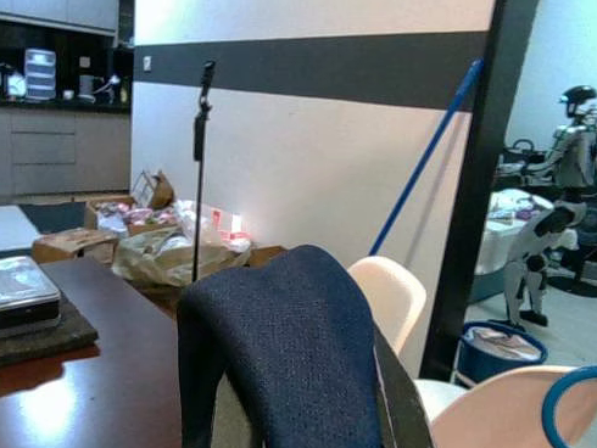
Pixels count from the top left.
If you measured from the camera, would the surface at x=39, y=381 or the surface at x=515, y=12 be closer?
surface at x=39, y=381

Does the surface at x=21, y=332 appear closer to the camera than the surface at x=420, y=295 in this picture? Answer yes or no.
Yes

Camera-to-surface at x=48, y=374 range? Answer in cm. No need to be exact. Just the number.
53

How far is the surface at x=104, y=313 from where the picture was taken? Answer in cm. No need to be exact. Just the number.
68

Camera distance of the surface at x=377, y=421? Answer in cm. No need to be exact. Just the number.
7

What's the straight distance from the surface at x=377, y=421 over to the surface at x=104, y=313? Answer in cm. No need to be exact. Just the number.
68

